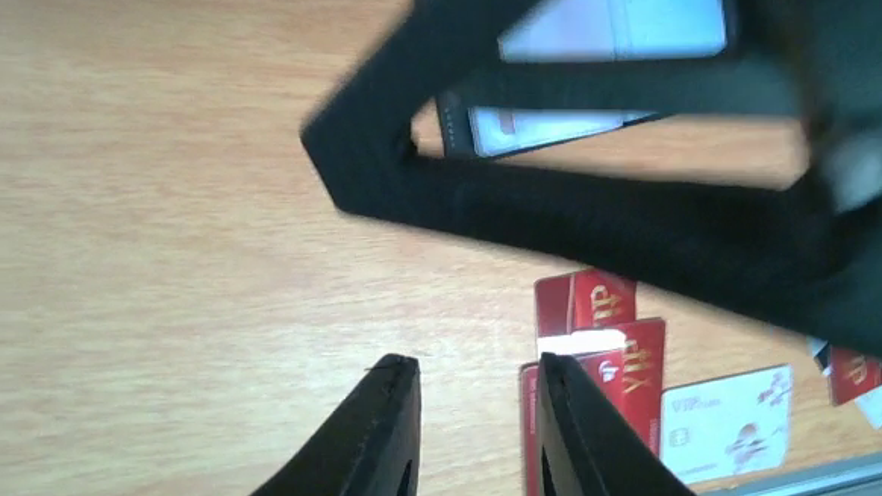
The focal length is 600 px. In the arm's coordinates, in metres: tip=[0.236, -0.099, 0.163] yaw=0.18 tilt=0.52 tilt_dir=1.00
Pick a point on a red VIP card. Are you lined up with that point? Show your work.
Red VIP card: pixel (591, 298)
Going straight down, the gripper lands at: (340, 229)
Error right in the picture ≈ 0.118 m
Error up in the picture ≈ -0.039 m
Picture right, in the arm's axes = (cos(yaw), sin(yaw)) = (cos(0.18), sin(0.18)) = (0.984, 0.179)
Picture up, in the arm's axes = (-sin(yaw), cos(yaw)) = (-0.179, 0.984)
Move = error right × picture right + error up × picture up = 0.118 × (0.984, 0.179) + (-0.039) × (-0.179, 0.984) = (0.123, -0.017) m
New position = tip + move = (0.236, -0.099) + (0.123, -0.017) = (0.359, -0.116) m
Distance to move = √(0.123² + (-0.017)²) = 0.124 m
Lined up (within 0.02 m)? 0.124 ≥ 0.02, so no
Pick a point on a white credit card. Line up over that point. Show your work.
White credit card: pixel (726, 423)
Going straight down, the gripper lands at: (340, 229)
Error right in the picture ≈ 0.204 m
Error up in the picture ≈ -0.116 m
Picture right, in the arm's axes = (cos(yaw), sin(yaw)) = (cos(0.18), sin(0.18)) = (0.984, 0.179)
Picture up, in the arm's axes = (-sin(yaw), cos(yaw)) = (-0.179, 0.984)
Move = error right × picture right + error up × picture up = 0.204 × (0.984, 0.179) + (-0.116) × (-0.179, 0.984) = (0.222, -0.078) m
New position = tip + move = (0.236, -0.099) + (0.222, -0.078) = (0.458, -0.177) m
Distance to move = √(0.222² + (-0.078)²) = 0.235 m
Lined up before the move (within 0.02 m)? 0.235 ≥ 0.02, so no
